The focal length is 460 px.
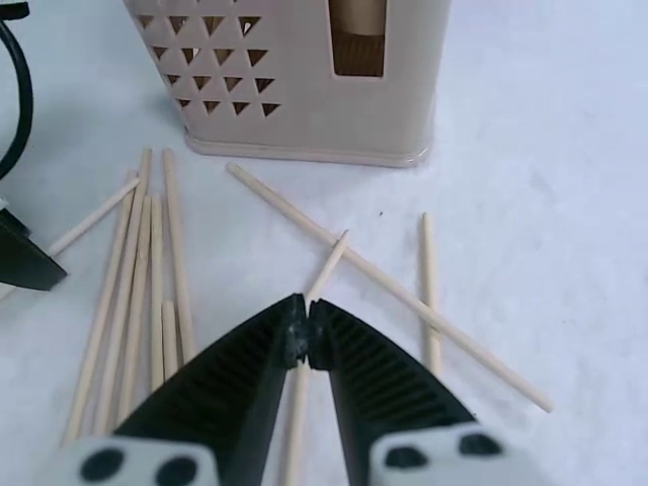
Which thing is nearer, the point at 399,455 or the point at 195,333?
the point at 399,455

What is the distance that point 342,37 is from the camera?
0.636 feet

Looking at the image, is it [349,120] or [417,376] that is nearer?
[417,376]

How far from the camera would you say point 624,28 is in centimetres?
29.4

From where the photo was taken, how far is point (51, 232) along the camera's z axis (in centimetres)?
25.9

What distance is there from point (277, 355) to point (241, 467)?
1.24 inches

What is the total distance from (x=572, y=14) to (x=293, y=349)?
0.310 m

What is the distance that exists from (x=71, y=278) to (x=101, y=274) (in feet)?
0.053

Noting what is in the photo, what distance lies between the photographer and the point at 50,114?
1.033 feet

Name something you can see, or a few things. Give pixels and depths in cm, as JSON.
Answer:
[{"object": "basket", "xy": [293, 81], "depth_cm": 21.7}, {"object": "loose chopstick", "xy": [329, 266], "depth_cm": 22.4}]

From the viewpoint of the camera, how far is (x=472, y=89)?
28.1 centimetres

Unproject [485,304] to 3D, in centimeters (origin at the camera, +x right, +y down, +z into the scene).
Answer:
(7.6, 3.1, 21.0)

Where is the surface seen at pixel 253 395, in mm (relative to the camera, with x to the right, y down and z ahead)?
(-13, 32, 92)

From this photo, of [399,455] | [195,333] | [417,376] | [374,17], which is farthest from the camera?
[195,333]

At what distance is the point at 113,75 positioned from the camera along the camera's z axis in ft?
1.080

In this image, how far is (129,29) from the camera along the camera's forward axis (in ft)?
1.169

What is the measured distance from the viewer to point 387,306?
0.214m
